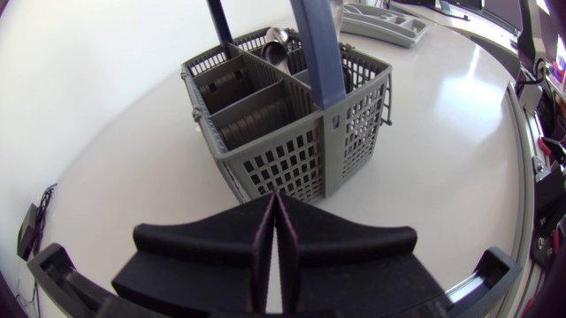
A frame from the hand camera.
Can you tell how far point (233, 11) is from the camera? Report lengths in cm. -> 62.7
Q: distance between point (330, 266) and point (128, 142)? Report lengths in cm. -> 48.0
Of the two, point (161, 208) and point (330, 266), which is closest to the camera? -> point (330, 266)
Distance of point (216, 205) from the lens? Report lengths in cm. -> 22.2
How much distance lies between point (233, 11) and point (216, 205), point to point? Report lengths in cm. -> 71.0
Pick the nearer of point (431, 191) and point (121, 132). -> point (431, 191)
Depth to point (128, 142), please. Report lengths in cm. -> 37.0
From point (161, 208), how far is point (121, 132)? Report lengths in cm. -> 32.6
